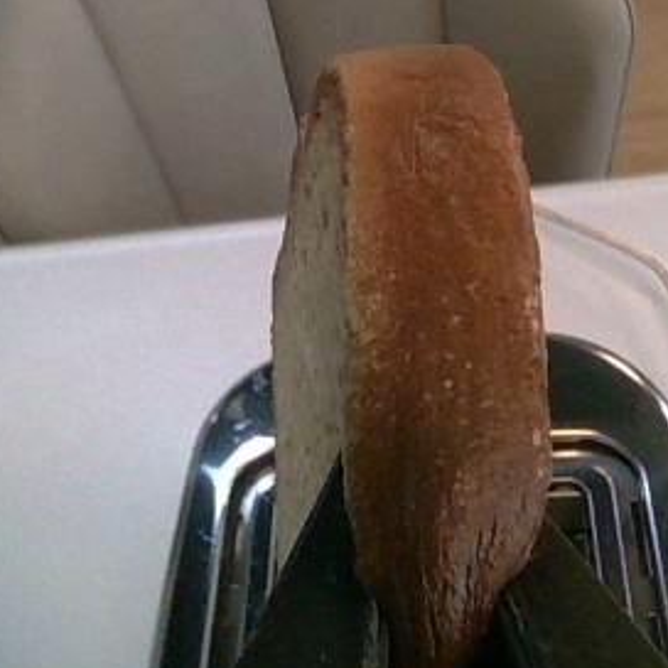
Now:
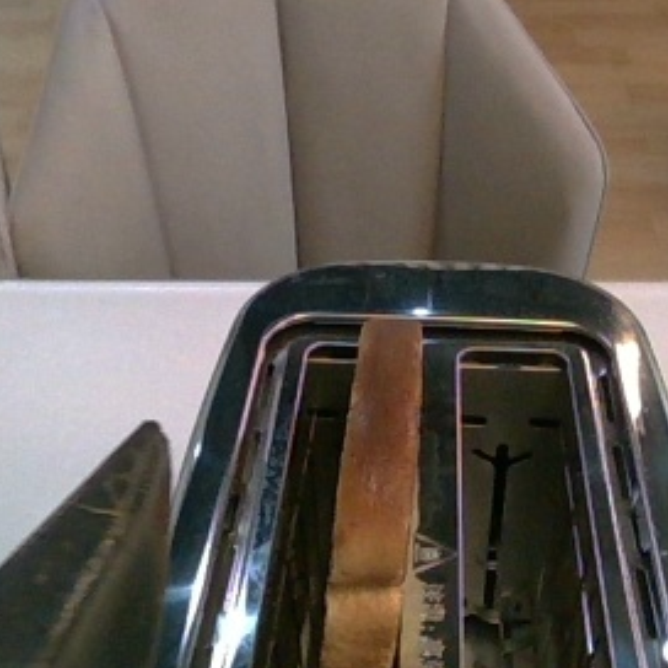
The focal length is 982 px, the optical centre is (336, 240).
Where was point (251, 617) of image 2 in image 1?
out of view
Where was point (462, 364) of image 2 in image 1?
hidden
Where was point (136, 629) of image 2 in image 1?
on the gripper
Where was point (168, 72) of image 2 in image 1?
out of view
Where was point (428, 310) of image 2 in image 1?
hidden
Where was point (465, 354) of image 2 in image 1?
hidden
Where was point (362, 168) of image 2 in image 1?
[356, 41]
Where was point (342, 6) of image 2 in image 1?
out of view
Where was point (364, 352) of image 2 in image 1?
hidden
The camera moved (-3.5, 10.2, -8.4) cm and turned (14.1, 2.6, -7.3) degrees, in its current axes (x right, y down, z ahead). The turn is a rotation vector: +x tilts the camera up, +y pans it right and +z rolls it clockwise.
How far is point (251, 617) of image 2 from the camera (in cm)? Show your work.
Match in image 1: out of view, so can't triangulate
Estimated depth ~ 25.8 cm
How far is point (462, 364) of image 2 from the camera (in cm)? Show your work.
Match in image 1: hidden, so can't triangulate
Estimated depth ~ 34.1 cm
